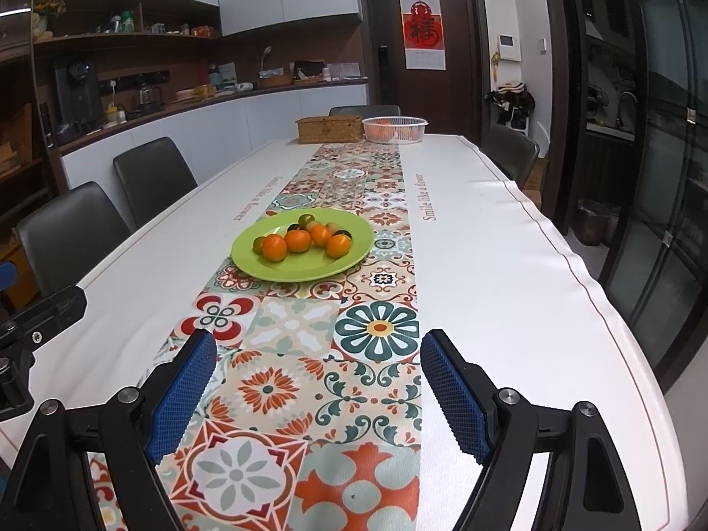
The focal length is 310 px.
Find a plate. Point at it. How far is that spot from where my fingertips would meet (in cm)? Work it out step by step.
Where the fingertips would meet: pixel (321, 331), depth ≈ 12.9 cm
Plate: pixel (307, 266), depth ≈ 43.9 cm
Ahead = object depth - fingertip depth = 43.9 - 12.9 = 31.0 cm
Right of the fingertips ≈ -1.8 cm
Down from the fingertips ≈ -0.8 cm
Total distance = √(ahead² + right² + down²) = √(31.0² + (-1.8)² + (-0.8)²) = 31.1 cm
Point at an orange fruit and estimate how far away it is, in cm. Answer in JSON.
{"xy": [273, 246], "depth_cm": 43.9}
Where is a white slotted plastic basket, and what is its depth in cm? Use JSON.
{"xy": [379, 128], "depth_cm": 111.1}
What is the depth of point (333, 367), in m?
0.288
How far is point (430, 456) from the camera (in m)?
0.192
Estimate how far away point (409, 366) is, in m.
0.277
